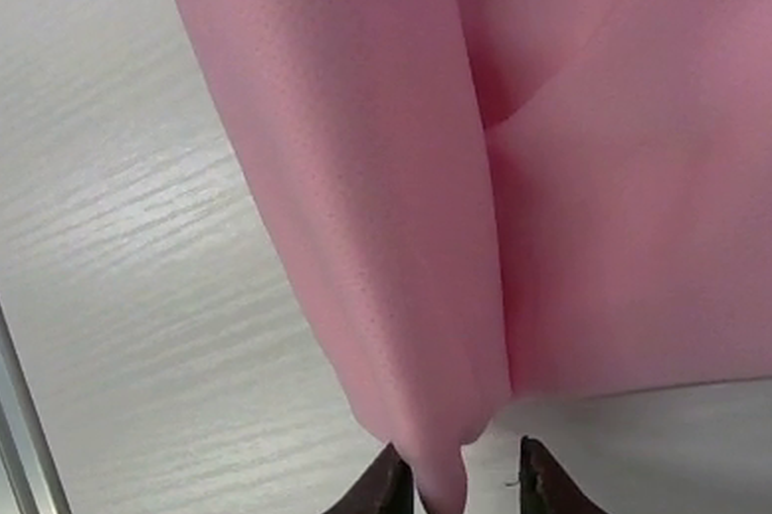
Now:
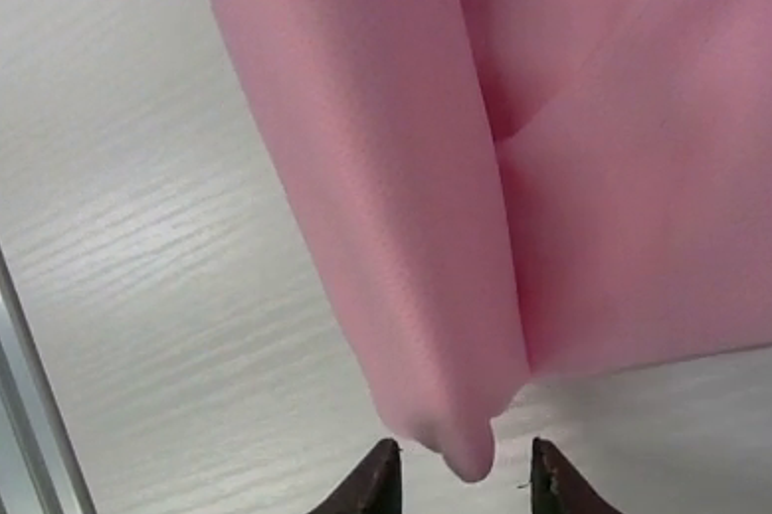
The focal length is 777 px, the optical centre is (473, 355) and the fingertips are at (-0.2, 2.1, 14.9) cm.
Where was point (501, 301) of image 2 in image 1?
[484, 309]
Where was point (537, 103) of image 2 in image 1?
[537, 80]
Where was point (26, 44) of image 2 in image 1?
out of view
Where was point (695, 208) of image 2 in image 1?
[711, 211]
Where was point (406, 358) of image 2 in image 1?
[377, 372]
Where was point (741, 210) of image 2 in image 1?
[764, 216]
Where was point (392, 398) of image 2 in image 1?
[367, 413]
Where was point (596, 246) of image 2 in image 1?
[594, 249]
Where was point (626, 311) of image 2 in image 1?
[624, 323]
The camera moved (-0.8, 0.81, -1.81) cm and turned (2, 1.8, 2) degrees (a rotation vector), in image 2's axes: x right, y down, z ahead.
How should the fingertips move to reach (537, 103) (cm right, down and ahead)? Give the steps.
Match in image 1: (537, 80)
Lens distortion: small
With the camera's turn undone = (537, 80) rotated by (-2, -1.8, -2) degrees = (503, 109)
Shift in x = 503 - 537 = -34 px
Pixels from centre = 503 - 473 = 30 px
Depth = (focal length × move right - pixels from centre × move ahead) / shift = (777 × (-0.8) - 30 × (-1.81)) / (-34) = (-621.6 - (-54.3)) / (-34) = -567.3 / (-34) = 16.7 cm
Right of the camera = (x - centre x) × depth / focal length = (537 - 473) × 16.7 / 777 = 1.4 cm
Down from the camera = (y - centre y) × depth / focal length = (103 - 355) × 16.7 / 777 = -5.4 cm
Offset = (right, down, depth) - fingertips = (1.4, -5.4, 16.7) - (-0.2, 2.1, 14.9) = (1.6, -7.5, 1.8) cm
Between the fingers? no
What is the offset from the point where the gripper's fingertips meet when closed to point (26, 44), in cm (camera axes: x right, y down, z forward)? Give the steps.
Match in image 1: out of view, so can't triangulate
Estimated depth ≈ 22.7 cm
Right of the camera ≈ -13.2 cm
Down from the camera ≈ -9.2 cm
Offset = (right, down, depth) - fingertips = (-13.2, -9.2, 22.7) - (-0.2, 2.1, 14.9) = (-13.0, -11.3, 7.8) cm
Between the fingers? no
